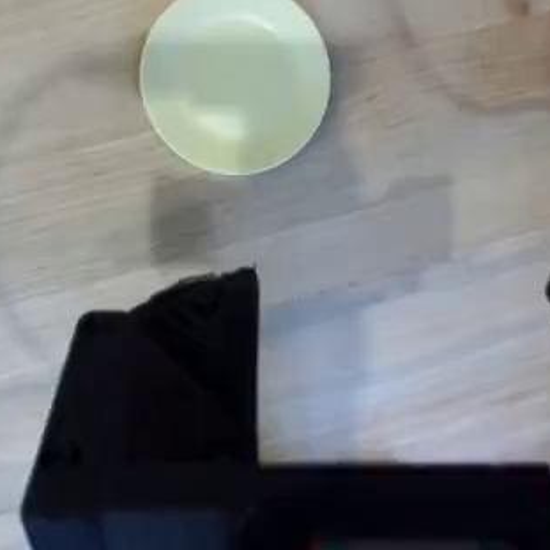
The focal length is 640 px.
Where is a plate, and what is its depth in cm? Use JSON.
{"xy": [234, 76], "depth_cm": 39.3}
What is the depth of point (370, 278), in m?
0.43
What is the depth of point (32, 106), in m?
0.39
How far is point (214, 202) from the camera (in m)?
0.41
